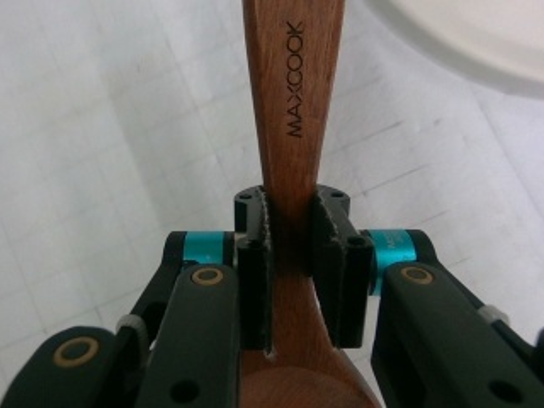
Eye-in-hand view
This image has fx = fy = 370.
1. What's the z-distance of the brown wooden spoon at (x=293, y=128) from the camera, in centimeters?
8.0 centimeters
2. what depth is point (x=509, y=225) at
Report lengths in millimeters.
144 millimeters
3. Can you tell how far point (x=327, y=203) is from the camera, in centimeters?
8.8 centimeters
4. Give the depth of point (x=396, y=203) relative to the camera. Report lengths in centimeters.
14.5 centimeters
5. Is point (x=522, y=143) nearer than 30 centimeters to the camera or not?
yes
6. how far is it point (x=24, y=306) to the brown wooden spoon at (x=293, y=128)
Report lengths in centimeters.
13.8 centimeters
